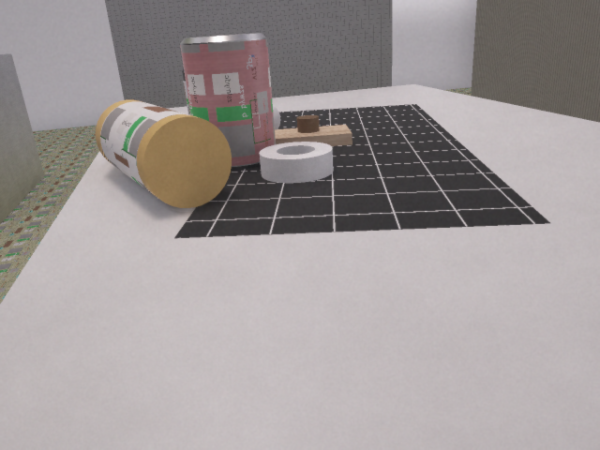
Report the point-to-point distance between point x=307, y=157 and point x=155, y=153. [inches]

4.6 in

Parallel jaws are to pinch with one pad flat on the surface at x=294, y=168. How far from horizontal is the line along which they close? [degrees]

0°

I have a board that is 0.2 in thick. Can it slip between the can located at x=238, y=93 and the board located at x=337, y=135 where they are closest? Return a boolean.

true

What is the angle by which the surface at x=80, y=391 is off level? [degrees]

0°

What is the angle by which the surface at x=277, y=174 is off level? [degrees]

90°

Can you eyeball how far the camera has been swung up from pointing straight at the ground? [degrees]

68°

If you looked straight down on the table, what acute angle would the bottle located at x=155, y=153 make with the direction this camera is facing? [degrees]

32°

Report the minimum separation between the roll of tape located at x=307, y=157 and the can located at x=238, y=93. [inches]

0.4 in

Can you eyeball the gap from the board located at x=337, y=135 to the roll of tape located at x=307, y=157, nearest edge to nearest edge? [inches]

2.2 in

